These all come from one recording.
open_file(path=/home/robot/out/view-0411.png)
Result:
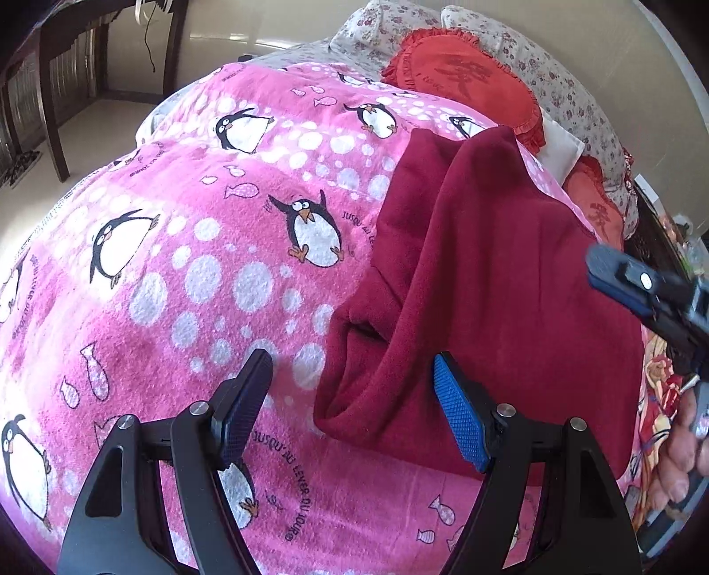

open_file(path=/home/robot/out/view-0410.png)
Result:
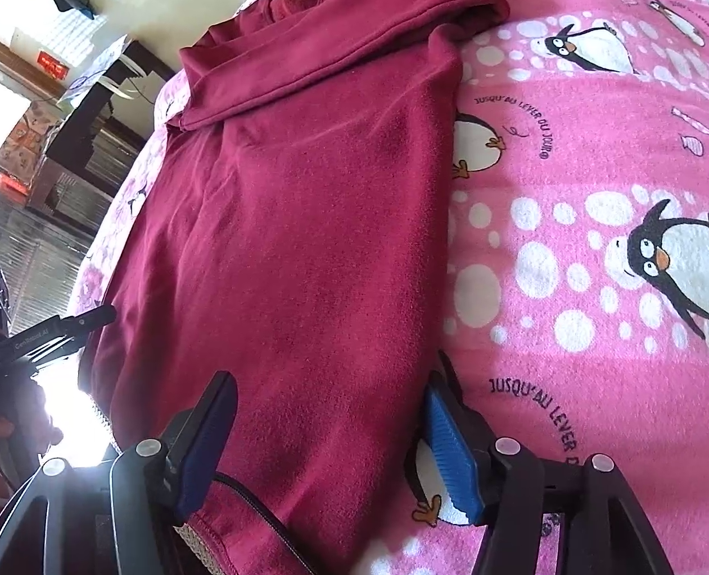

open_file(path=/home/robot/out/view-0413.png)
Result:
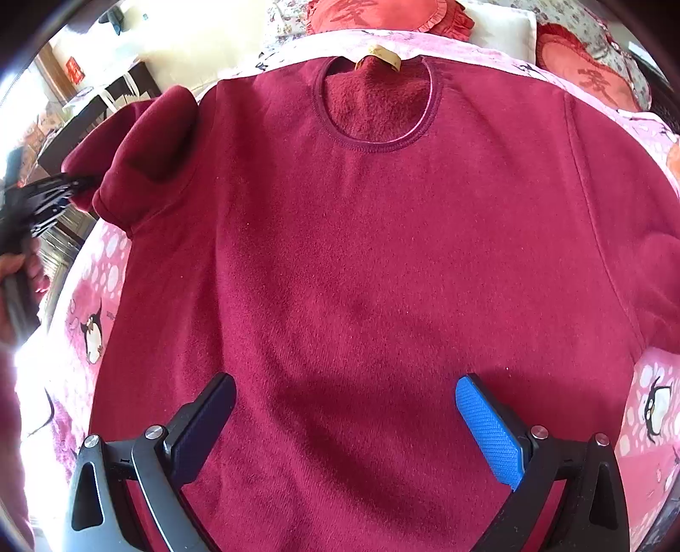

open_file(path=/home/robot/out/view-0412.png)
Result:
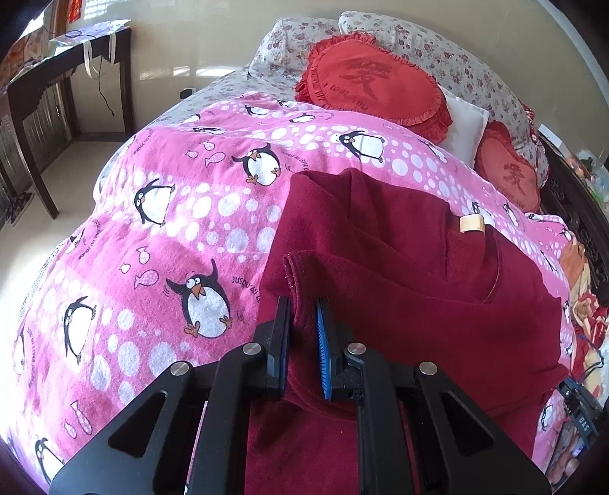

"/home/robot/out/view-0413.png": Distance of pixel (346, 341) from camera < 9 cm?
No.

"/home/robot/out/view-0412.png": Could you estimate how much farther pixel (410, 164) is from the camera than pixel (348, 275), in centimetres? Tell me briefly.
Something like 10.3 cm.

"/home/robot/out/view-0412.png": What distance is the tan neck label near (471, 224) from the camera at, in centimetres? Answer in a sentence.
It's roughly 18.6 cm from the lens.

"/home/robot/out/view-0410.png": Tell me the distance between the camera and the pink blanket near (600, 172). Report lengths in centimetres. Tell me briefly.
Roughly 10.7 cm from the viewpoint.

